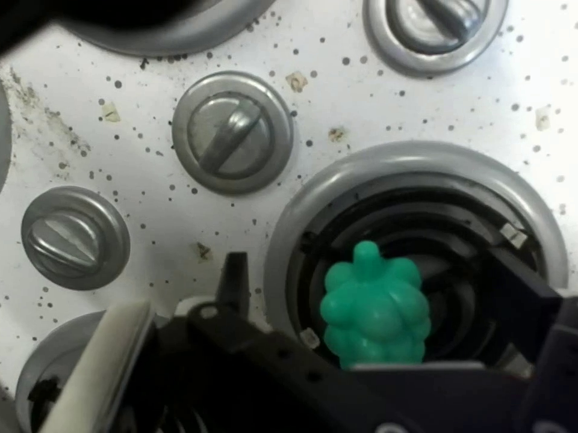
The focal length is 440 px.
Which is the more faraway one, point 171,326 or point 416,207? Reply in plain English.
The more distant is point 416,207.
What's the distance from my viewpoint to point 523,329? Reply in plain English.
Somewhere near 134 mm.
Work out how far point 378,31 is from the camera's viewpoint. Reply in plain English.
About 176 mm from the camera.
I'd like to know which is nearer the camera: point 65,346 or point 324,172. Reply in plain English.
Closer: point 324,172
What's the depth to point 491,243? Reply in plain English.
It's roughly 186 mm from the lens.
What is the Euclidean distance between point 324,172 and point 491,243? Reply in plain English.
Just about 77 mm.
